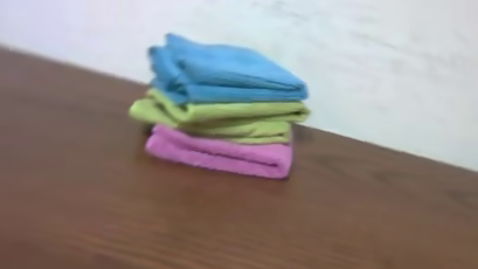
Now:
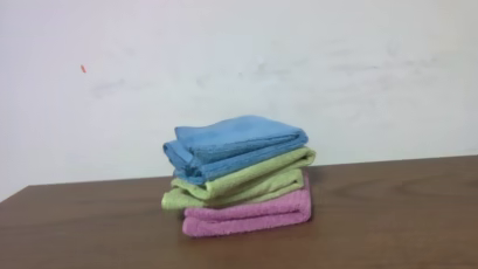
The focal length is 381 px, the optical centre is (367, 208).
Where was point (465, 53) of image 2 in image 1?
out of view
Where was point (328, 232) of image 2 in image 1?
[302, 197]
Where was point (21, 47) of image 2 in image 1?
out of view
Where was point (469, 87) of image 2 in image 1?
[475, 100]
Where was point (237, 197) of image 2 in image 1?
[217, 130]
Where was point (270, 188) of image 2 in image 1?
[253, 133]
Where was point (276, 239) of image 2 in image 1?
[245, 187]
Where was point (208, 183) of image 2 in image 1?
[191, 105]
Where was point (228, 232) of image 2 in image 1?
[196, 164]
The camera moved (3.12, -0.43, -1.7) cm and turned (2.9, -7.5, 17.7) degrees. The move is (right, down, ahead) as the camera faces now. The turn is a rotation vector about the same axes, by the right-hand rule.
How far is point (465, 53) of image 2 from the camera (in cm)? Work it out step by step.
In image 1: out of view, so can't triangulate
Depth: about 59.6 cm
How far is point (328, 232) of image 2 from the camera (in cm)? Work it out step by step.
In image 1: (302, 197)
Lens distortion: small
With the camera's turn undone = (302, 197) rotated by (-2.9, 7.5, -17.7) degrees = (354, 228)
Shift in x = 354 - 328 = 26 px
Pixels from centre = 354 - 367 = -13 px
Depth = (focal length * move right - pixels from centre * move ahead) / shift = (381 * 3.12 - (-13) * (-1.7)) / 26 = (1188.72 - 22.1) / 26 = 1166.62 / 26 = 44.9 cm
